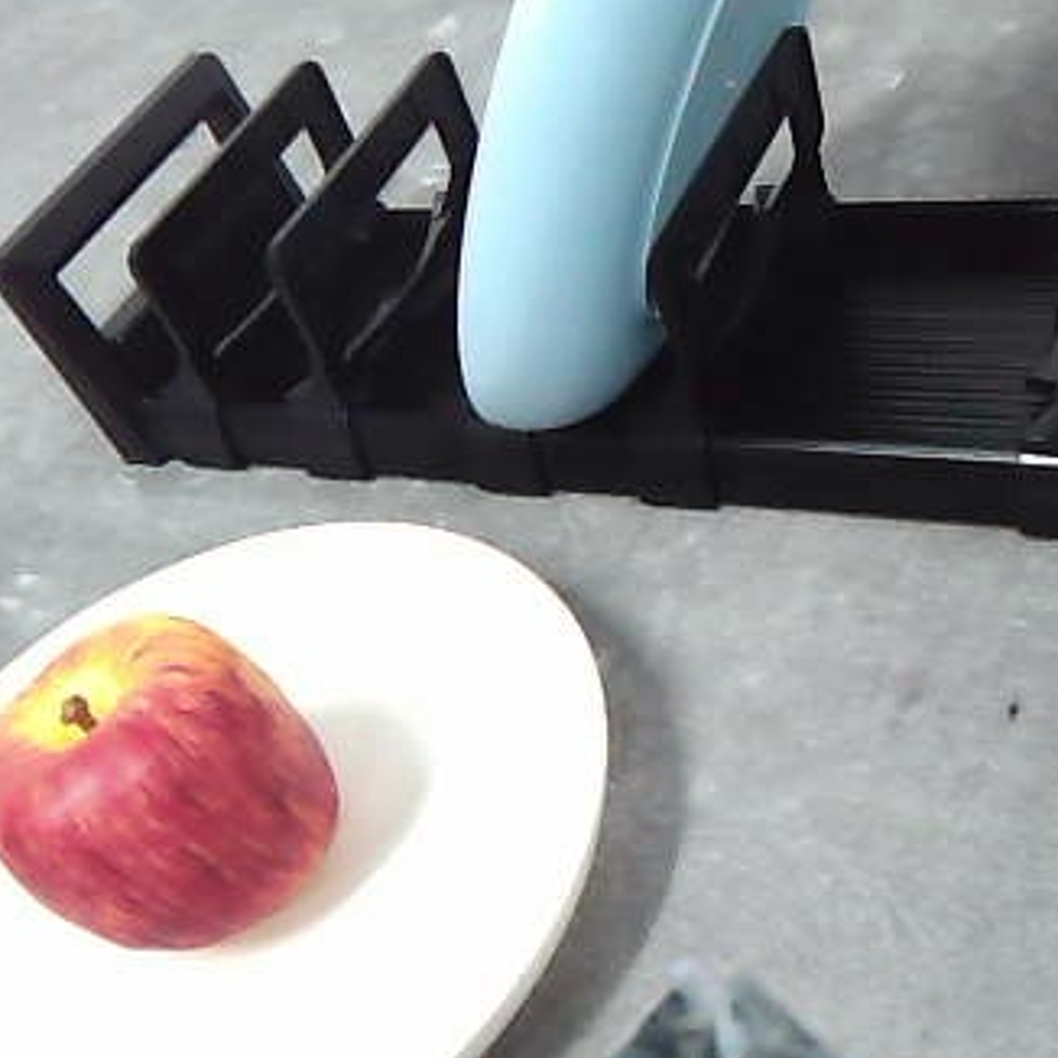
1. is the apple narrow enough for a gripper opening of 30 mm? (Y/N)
N.
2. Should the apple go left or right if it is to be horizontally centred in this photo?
right
